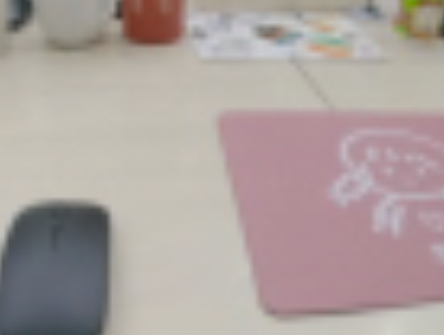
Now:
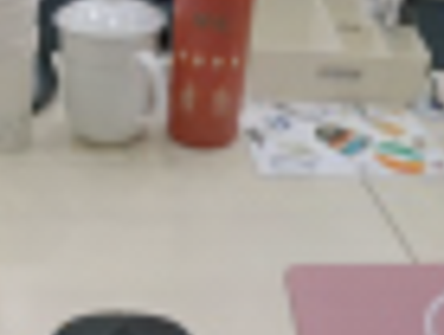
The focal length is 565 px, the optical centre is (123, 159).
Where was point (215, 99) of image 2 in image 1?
[159, 0]
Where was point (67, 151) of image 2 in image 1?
[41, 52]
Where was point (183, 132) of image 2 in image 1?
[136, 30]
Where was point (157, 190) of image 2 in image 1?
[114, 72]
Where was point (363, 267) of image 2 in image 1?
[286, 114]
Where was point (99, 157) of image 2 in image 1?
[67, 55]
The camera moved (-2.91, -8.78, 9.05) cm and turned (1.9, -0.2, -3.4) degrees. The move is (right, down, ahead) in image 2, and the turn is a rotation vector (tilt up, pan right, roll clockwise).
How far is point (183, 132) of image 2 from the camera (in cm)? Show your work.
Same point in image 1: (136, 30)
Lens distortion: small
Corrected for the turn = (136, 30) rotated by (-1.9, 0.2, 3.4) degrees = (145, 51)
Parallax in y = 51 − 132 = -81 px
Pixels from centre = 51 − 159 = -108 px
Depth = (focal length × move down − pixels from centre × move ahead) ÷ parallax = (565 × (-8.78) − (-108) × 9.05) ÷ (-81) = (-4960.7 − (-977.4)) ÷ (-81) = -3983.3 ÷ (-81) = 49.2 cm
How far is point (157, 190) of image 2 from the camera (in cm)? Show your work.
Same point in image 1: (114, 72)
Lens distortion: small
Corrected for the turn = (114, 72) rotated by (-1.9, 0.2, 3.4) degrees = (121, 91)
Parallax in y = 91 − 190 = -99 px
Pixels from centre = 91 − 159 = -68 px
Depth = (focal length × move down − pixels from centre × move ahead) ÷ parallax = (565 × (-8.78) − (-68) × 9.05) ÷ (-99) = (-4960.7 − (-615.4)) ÷ (-99) = -4345.3 ÷ (-99) = 43.9 cm
